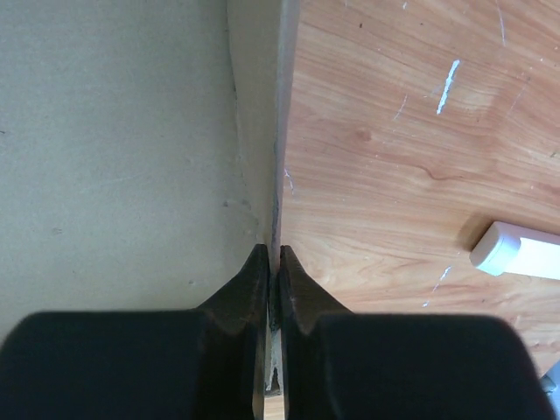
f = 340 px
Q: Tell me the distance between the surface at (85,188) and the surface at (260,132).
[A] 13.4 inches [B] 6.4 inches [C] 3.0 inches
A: C
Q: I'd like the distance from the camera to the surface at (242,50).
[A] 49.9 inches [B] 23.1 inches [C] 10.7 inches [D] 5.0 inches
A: D
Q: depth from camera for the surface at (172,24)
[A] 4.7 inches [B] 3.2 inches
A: A
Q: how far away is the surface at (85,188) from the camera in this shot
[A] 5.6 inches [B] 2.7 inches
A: A
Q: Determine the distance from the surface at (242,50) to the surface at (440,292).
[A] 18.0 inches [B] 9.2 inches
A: B
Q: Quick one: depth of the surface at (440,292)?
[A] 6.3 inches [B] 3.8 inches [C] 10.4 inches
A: C
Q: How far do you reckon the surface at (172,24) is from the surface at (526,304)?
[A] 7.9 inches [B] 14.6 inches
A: B
